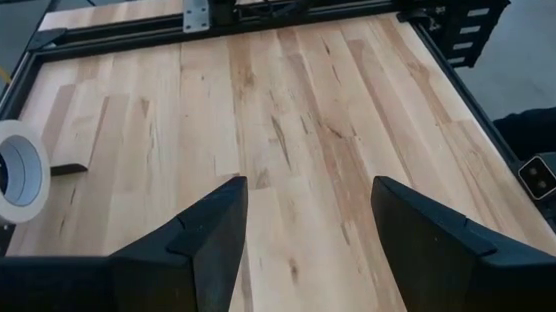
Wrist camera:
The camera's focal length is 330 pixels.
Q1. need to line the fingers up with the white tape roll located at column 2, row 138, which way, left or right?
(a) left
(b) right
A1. (a)

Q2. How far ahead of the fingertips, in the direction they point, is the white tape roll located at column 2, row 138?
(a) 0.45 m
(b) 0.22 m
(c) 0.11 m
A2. (b)

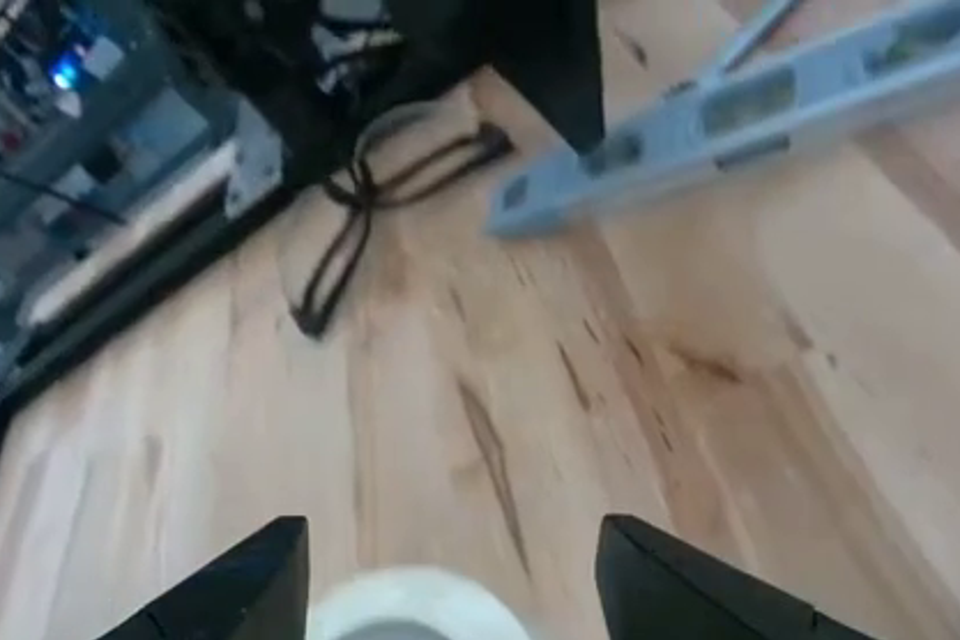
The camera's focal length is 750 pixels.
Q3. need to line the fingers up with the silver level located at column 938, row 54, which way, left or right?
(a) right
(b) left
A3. (a)

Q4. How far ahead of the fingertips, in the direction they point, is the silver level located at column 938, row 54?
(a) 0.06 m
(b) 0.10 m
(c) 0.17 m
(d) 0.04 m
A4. (c)

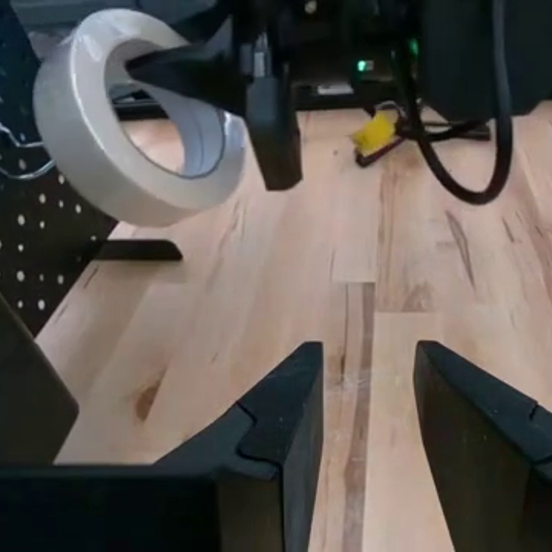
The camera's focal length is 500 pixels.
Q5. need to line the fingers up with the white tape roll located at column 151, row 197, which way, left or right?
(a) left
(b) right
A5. (a)

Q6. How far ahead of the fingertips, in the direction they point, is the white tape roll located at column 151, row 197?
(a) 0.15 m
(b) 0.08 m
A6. (a)

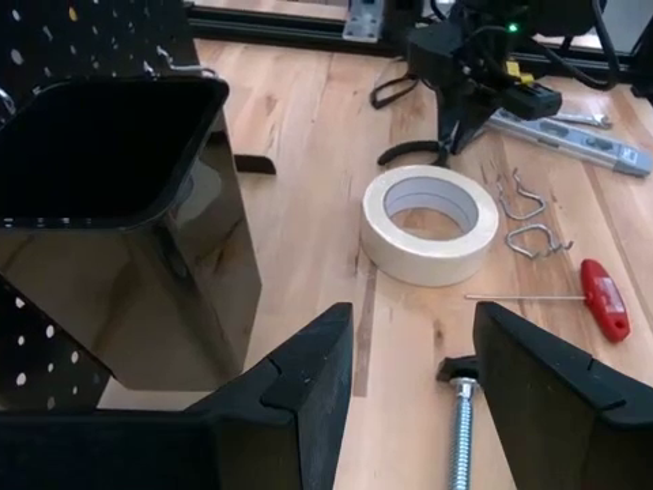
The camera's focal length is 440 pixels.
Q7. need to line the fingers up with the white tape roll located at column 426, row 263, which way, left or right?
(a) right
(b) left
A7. (a)

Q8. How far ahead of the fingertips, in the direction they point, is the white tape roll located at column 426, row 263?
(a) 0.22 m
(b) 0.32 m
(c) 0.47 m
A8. (a)

